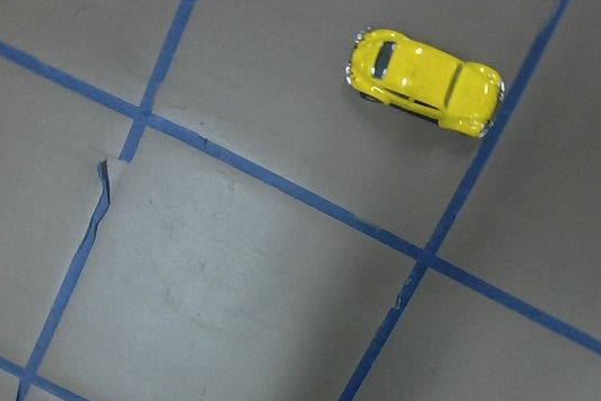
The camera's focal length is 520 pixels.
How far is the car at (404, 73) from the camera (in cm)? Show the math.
Physical span: about 10.6 cm
Opposite edges: (352, 54), (496, 107)
Span in pixels = sqrt((496 - 352)^2 + (107 - 54)^2) = 153 px
Distance from the camera = focal length * physical span / span in pixels = 520 * 10.6 / 153 = 36.0 cm
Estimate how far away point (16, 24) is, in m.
0.384
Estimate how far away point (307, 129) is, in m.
0.391
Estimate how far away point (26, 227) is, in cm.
41.0
